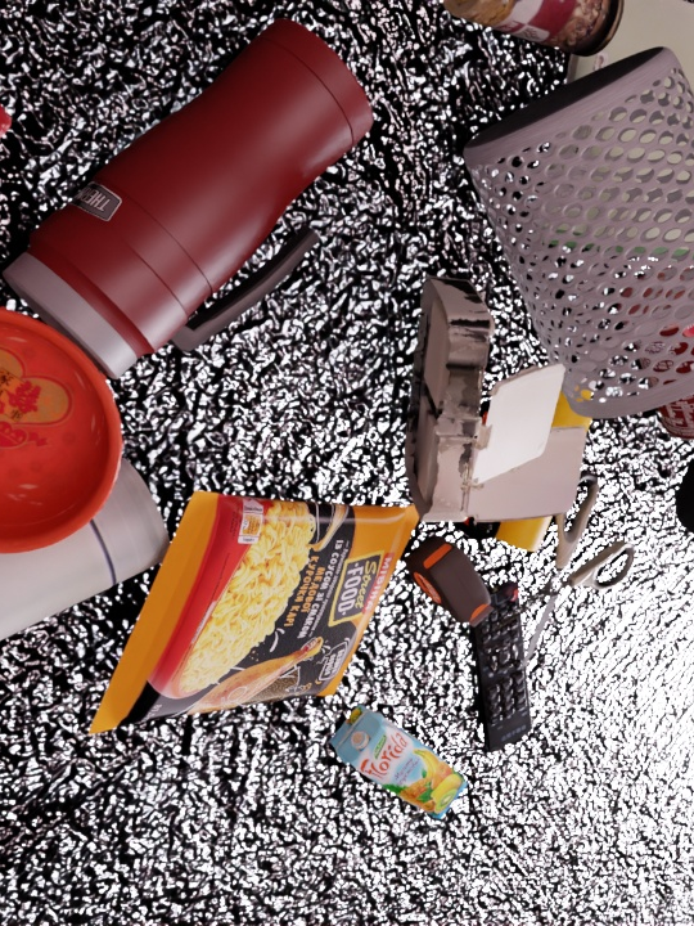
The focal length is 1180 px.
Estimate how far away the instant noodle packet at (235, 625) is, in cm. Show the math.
Opposite edges: (92, 731), (415, 511)
Real size across the view ~ 25.1 cm
Apparent size = sqrt((415 - 92)**2 + (731 - 511)**2) = 391 px
Depth = focal length * real size / apparent size = 1180 * 25.1 / 391 = 75.7 cm
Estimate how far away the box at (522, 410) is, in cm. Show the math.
Opposite edges: (459, 279), (459, 522)
Real size across the view ~ 15.1 cm
Apparent size = 522 - 279 = 243 px
Depth = focal length * real size / apparent size = 1180 * 15.1 / 243 = 73.3 cm
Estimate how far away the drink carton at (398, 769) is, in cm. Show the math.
Opposite edges: (342, 724), (454, 800)
Real size across the view ~ 10.4 cm
Apparent size = sqrt((454 - 342)**2 + (800 - 724)**2) = 135 px
Depth = focal length * real size / apparent size = 1180 * 10.4 / 135 = 90.9 cm
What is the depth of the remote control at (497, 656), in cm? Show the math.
Opposite edges: (494, 589), (510, 743)
Real size across the view ~ 12.5 cm
Apparent size = sqrt((510 - 494)**2 + (743 - 589)**2) = 155 px
Depth = focal length * real size / apparent size = 1180 * 12.5 / 155 = 95.2 cm
